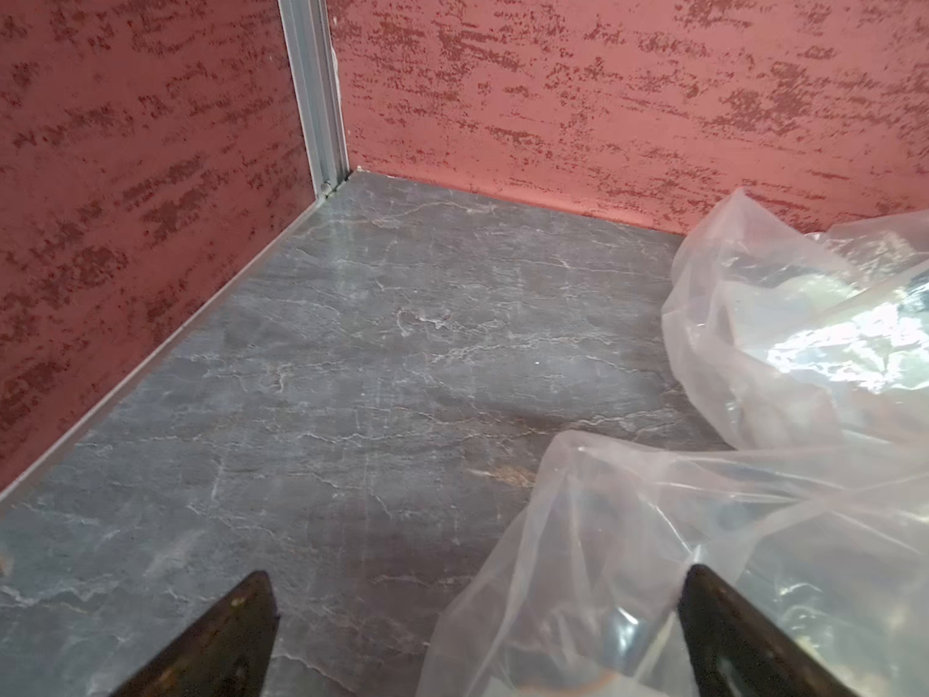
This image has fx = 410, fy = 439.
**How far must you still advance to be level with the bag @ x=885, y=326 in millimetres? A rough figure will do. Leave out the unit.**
169

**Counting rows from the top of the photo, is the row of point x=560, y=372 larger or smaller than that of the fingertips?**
smaller

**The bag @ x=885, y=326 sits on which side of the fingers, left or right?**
right

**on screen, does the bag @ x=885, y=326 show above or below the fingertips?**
above

